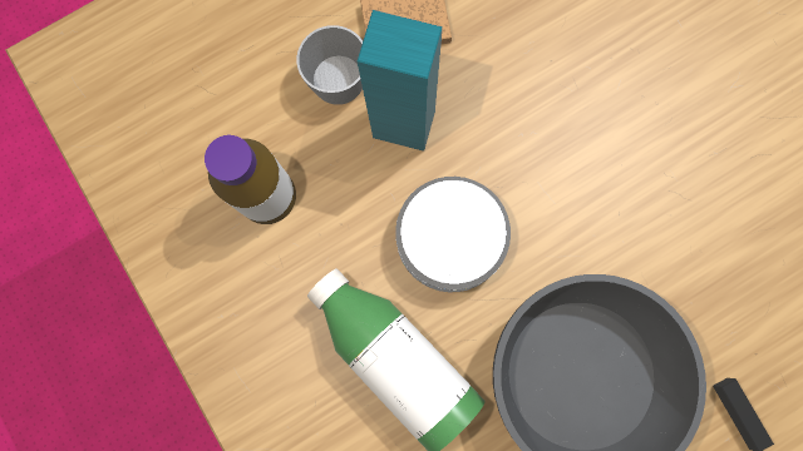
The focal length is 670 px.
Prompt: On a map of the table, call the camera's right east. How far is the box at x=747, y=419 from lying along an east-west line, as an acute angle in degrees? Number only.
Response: 63

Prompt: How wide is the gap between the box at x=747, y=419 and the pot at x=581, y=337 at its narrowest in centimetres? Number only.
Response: 3

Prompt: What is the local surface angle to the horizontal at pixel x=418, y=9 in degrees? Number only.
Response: 0

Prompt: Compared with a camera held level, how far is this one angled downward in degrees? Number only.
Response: 80

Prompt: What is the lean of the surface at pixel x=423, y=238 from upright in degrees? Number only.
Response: 90

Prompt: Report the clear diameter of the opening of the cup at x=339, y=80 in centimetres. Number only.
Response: 5

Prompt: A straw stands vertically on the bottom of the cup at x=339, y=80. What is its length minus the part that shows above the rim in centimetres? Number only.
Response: 4

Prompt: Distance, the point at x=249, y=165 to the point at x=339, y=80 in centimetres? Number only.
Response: 16

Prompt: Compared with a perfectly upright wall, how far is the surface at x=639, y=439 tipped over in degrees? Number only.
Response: 24

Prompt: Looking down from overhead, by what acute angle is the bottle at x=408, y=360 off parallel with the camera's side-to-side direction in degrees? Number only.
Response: 46

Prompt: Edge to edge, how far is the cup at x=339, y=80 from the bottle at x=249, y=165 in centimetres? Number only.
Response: 6

